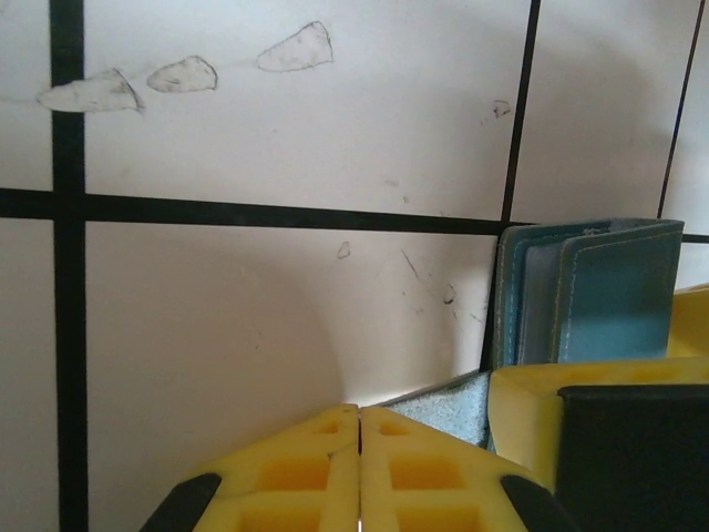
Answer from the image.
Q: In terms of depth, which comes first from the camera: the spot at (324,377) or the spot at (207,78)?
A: the spot at (207,78)
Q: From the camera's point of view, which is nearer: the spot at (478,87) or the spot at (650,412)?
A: the spot at (650,412)
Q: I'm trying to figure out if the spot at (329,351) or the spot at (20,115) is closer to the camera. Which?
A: the spot at (20,115)
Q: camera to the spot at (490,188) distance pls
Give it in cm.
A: 11.3 cm
